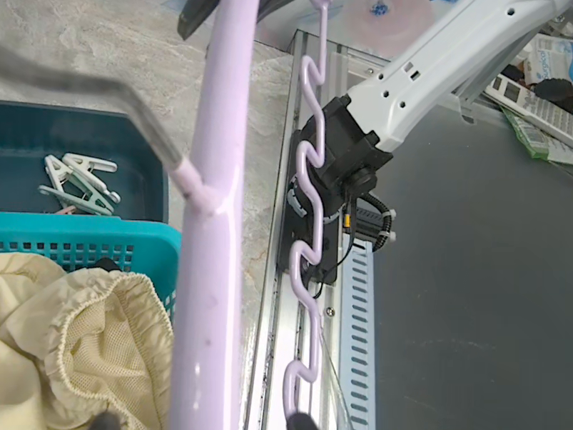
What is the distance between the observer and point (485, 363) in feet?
1.957

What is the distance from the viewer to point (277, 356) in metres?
0.507

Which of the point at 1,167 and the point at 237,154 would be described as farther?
the point at 1,167

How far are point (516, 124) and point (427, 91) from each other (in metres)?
0.453

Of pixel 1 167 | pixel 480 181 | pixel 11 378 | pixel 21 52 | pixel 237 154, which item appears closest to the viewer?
pixel 237 154

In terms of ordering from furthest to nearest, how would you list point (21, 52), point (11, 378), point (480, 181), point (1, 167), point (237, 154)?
point (480, 181)
point (21, 52)
point (1, 167)
point (11, 378)
point (237, 154)

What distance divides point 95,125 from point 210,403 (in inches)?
18.96

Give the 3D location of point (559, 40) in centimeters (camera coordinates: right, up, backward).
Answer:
(50.2, 31.2, -96.0)

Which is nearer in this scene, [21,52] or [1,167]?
[1,167]

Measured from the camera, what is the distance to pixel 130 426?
31.1 centimetres

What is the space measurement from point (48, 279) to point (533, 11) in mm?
443

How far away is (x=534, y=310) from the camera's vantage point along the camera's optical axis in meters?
0.664

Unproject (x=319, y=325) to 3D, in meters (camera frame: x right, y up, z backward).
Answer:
(0.029, -0.106, -0.529)

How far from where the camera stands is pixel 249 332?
1.666 feet

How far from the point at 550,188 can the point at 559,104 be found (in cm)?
17.2

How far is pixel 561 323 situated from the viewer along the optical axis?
2.200ft

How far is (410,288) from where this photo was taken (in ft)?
1.995

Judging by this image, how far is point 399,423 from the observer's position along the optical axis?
1.716 ft

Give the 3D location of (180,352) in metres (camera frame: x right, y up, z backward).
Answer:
(-0.016, -0.019, -0.071)

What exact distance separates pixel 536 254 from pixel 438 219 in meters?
0.144

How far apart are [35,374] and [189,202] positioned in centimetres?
29.3

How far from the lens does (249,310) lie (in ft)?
1.703
